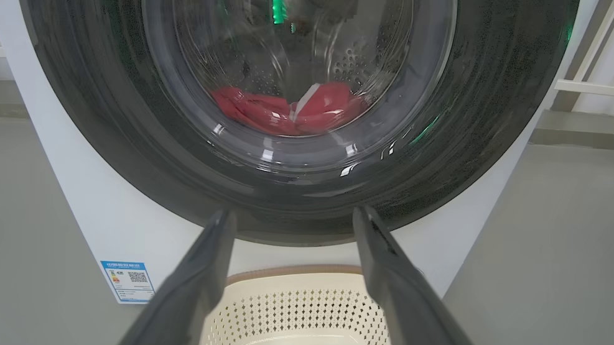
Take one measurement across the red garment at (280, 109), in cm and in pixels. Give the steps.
Actual span ≈ 18.4 cm
Edge pixels: (224, 112), (365, 106)
Span in the image = √((365 − 224)² + (112 − 106)²) = 141 px
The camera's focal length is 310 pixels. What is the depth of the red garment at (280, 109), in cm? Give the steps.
Distance = focal length × actual span / span in the image = 310 × 18.4 / 141 = 40.5 cm
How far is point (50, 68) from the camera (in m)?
0.255
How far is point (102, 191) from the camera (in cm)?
36.7
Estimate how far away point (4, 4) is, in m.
0.253
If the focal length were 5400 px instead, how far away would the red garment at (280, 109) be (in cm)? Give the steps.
Distance = focal length × actual span / span in the image = 5400 × 18.4 / 141 = 704.7 cm
